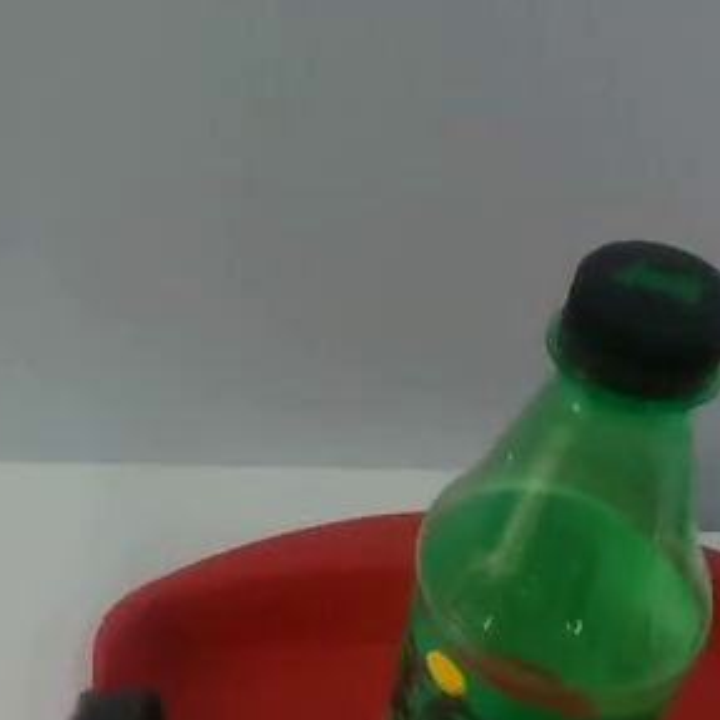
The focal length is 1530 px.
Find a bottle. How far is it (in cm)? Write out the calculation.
Pixel: (560, 620)
Endpoints: (418, 574), (702, 637)
Size in pixels = √((702 - 418)² + (637 - 574)²) = 291 px
Real size ≈ 5.7 cm
Distance = focal length · real size / size in pixels = 1530 · 5.7 / 291 = 30.0 cm
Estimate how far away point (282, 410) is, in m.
0.553
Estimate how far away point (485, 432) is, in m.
0.567
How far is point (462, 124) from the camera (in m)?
0.473
